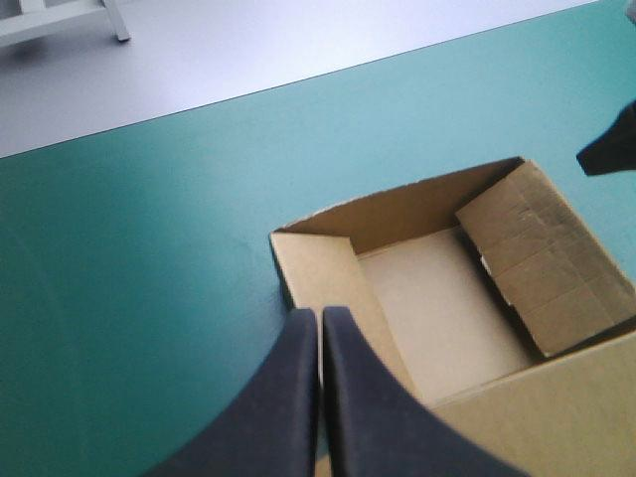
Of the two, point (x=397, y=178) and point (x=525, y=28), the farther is point (x=525, y=28).
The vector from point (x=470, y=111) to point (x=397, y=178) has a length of 5.2 inches.
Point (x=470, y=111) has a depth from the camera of 23.4 inches.
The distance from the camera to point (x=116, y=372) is 17.6 inches.
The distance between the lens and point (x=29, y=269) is 19.5 inches.
